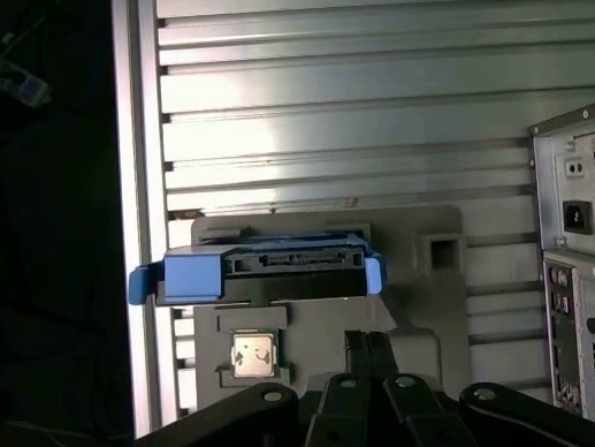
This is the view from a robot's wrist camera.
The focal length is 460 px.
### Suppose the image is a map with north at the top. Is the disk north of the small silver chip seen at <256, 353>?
Yes

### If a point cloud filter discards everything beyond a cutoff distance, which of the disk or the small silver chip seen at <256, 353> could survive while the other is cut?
The disk

